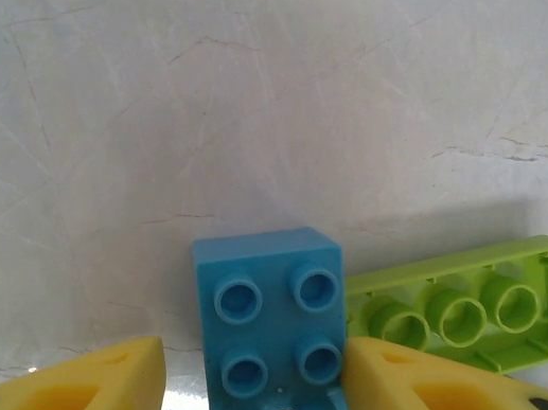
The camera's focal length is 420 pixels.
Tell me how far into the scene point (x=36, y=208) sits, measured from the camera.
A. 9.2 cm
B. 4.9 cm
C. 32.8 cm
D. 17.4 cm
A. 9.2 cm
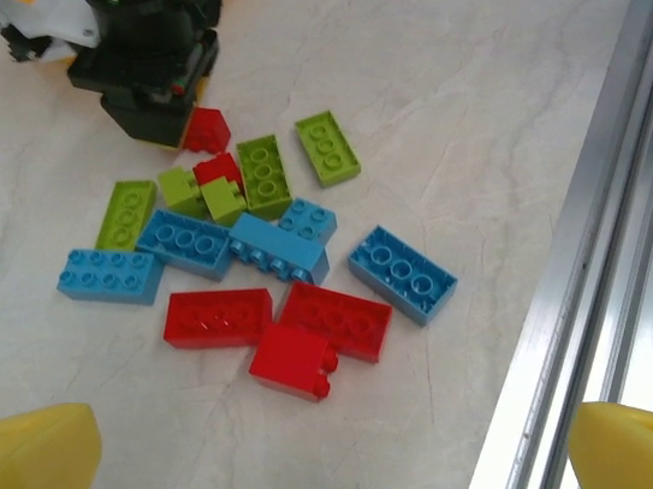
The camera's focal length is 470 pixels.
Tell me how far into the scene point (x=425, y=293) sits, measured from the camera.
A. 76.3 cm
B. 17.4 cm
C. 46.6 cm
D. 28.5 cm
D. 28.5 cm
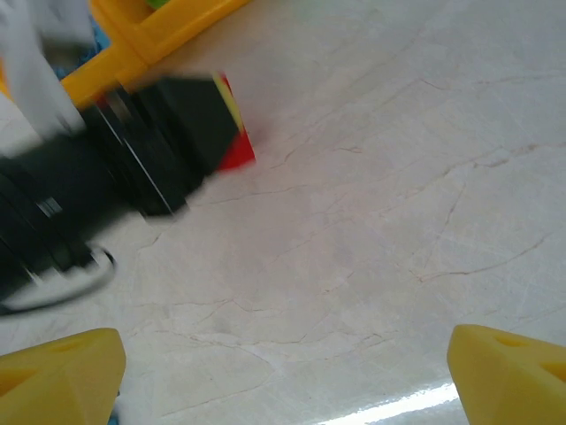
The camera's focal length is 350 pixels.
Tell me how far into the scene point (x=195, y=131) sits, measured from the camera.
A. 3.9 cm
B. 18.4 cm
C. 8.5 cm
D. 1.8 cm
B. 18.4 cm
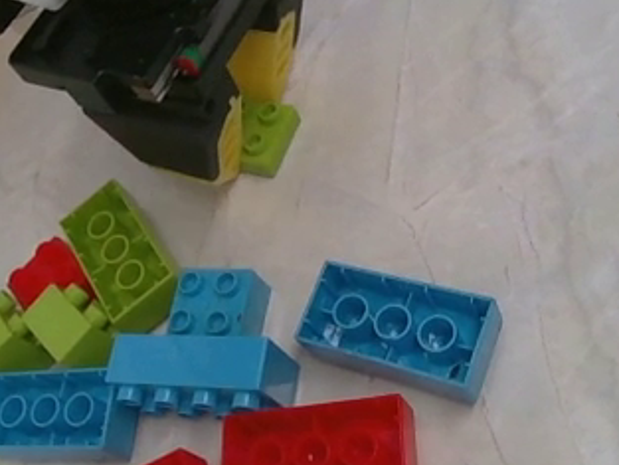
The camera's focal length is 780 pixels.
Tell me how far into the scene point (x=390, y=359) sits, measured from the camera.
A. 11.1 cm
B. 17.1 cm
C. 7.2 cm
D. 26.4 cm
D. 26.4 cm
